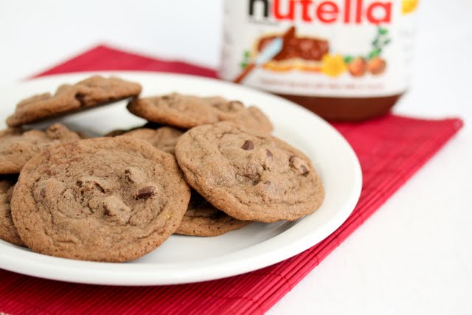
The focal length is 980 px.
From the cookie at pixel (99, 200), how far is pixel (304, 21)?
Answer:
Somewhere around 18.8 centimeters.
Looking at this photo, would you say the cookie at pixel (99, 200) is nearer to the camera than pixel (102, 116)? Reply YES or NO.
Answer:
YES
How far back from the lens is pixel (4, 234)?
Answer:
That's 39.5 centimeters.
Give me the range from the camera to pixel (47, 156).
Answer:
Looks like 41.5 centimeters.
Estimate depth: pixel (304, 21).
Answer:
Depth: 53.0 centimeters.
